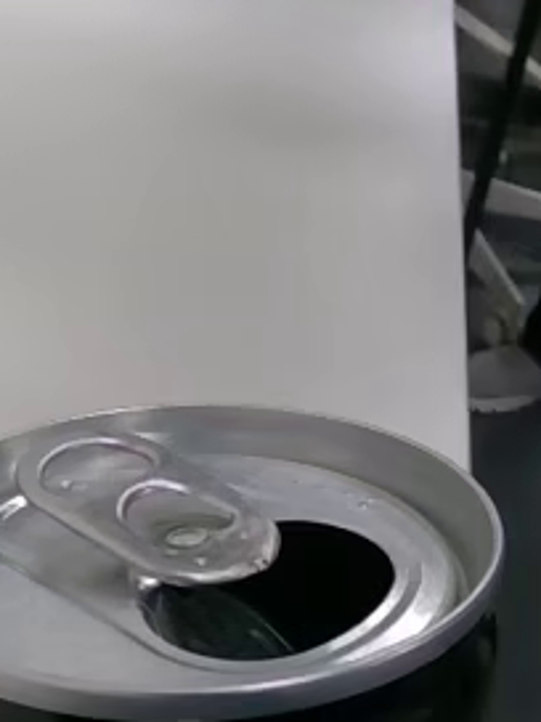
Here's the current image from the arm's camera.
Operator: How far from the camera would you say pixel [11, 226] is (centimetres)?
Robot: 35.1 cm.
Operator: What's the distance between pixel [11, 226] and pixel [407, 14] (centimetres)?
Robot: 28.9 cm.
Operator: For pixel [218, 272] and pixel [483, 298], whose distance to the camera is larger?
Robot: Pixel [483, 298].
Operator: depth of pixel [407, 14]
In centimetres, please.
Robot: 55.8 cm.
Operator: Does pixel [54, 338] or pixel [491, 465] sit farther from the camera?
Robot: Pixel [491, 465].
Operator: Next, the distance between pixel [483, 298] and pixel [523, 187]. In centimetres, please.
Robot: 29.4 cm.
